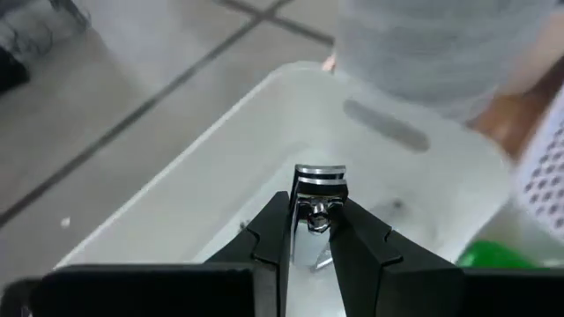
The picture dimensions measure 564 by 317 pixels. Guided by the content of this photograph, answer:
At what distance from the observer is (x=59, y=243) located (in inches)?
37.73

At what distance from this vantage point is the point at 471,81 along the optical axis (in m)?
0.146

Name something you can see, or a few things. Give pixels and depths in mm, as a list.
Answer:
- metal nail clipper [319,195]: 86 mm
- plain white bin [220,167]: 183 mm

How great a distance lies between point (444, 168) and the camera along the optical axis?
0.167m

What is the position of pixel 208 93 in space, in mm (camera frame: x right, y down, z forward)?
(-325, -289, 1224)

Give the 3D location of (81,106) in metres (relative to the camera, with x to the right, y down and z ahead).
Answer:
(-0.955, -0.260, 1.331)

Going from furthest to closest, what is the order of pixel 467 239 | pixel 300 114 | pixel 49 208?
pixel 49 208
pixel 300 114
pixel 467 239

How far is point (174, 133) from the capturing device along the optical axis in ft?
3.734

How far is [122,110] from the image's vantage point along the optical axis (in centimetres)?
125.8

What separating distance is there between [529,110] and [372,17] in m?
0.180

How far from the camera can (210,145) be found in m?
0.165

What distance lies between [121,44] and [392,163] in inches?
71.22

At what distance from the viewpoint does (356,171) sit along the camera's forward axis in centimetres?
22.0

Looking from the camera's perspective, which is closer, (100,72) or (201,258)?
(201,258)

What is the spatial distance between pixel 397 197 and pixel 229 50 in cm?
133.6

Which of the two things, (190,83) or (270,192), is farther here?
(190,83)

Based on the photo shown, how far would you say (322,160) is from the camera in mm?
230

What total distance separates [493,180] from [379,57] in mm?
80
